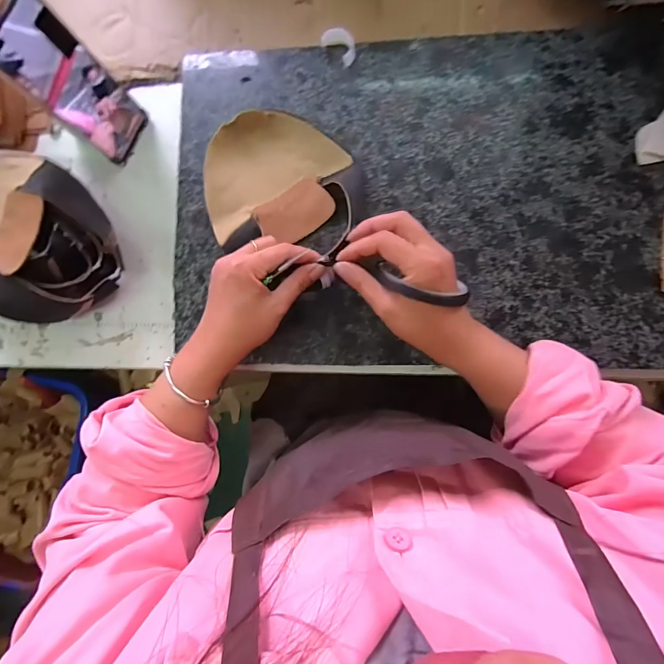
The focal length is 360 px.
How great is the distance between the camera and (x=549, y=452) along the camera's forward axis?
0.309 meters

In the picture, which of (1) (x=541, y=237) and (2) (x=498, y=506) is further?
(1) (x=541, y=237)

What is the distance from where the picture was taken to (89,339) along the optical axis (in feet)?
1.414

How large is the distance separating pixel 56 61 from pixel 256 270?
296 millimetres

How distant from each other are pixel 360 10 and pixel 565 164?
0.317 m

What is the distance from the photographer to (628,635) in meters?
0.168

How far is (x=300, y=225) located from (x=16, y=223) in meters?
0.307

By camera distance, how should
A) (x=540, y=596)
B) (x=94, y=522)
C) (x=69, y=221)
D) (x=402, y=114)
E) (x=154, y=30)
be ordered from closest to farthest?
(x=540, y=596), (x=94, y=522), (x=69, y=221), (x=402, y=114), (x=154, y=30)

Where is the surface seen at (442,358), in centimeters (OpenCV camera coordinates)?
(9.7, 2.3, 32.5)

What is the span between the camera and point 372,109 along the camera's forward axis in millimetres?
421

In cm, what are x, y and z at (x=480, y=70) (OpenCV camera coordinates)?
(16.8, -29.8, 41.7)

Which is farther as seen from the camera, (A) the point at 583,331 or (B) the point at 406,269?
(A) the point at 583,331

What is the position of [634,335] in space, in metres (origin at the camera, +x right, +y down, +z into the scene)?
(0.306, 0.004, 0.383)

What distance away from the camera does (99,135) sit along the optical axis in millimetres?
409

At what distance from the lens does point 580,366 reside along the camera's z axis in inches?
12.73

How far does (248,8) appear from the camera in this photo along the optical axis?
463 mm

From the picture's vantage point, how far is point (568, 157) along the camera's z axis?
40.2 centimetres

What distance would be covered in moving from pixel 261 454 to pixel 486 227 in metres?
0.388

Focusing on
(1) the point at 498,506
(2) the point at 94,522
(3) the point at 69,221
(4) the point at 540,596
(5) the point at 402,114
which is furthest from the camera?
(5) the point at 402,114

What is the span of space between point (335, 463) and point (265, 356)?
155mm

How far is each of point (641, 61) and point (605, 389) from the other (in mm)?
383

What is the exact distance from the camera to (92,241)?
383 millimetres
